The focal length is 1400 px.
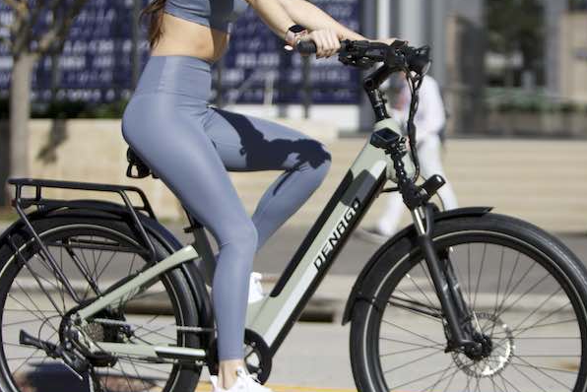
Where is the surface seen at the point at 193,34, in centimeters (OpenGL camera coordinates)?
(-32, 52, -455)

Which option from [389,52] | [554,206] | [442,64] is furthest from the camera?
[442,64]

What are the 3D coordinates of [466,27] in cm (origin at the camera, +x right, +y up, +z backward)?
(353, 345, -2849)

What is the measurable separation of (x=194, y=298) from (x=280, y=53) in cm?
2153

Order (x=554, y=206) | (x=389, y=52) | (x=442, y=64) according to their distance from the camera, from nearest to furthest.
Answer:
(x=389, y=52) < (x=554, y=206) < (x=442, y=64)

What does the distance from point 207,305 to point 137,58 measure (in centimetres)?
2298

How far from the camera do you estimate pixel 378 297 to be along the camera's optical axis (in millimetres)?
4430

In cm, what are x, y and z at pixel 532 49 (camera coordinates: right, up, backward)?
(657, 403, -3827)

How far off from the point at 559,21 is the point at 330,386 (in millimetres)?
33417

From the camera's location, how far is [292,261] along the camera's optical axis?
462cm

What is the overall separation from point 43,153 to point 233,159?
13645 mm

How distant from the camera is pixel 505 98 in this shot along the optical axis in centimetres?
3272

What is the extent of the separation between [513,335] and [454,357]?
8.1 inches

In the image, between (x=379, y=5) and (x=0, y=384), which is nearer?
(x=0, y=384)

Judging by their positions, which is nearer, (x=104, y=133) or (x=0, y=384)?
(x=0, y=384)

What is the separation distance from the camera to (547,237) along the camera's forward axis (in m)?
4.21

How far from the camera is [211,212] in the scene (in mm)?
4528

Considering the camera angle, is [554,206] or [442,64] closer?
[554,206]

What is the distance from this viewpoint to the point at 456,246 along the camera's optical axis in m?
4.39

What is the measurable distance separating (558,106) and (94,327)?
2969cm

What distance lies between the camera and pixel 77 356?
188 inches

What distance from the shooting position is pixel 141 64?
26751 millimetres

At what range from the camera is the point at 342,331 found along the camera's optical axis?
849 cm
